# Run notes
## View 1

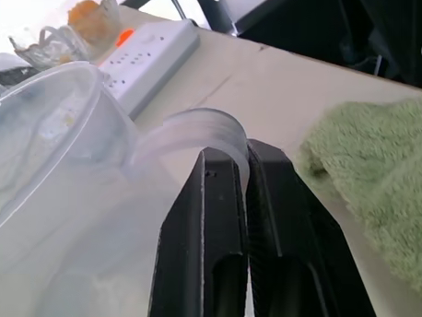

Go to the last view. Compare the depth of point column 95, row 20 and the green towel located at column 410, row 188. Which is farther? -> Point column 95, row 20.
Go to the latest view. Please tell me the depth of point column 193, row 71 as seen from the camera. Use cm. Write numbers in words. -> Thirty-seven centimetres.
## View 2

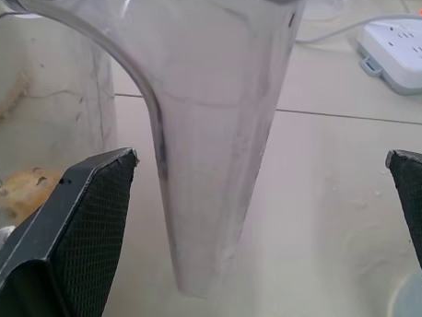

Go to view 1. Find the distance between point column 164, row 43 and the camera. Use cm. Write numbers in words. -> Thirty-eight centimetres.
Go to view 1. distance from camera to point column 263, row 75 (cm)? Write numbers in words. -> Thirty-one centimetres.
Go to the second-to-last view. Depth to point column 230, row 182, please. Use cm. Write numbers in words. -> Seven centimetres.
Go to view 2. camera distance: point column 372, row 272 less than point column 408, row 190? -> No.
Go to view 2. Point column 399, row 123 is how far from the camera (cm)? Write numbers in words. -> Thirty centimetres.
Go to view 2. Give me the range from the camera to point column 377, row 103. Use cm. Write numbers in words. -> Thirty-one centimetres.
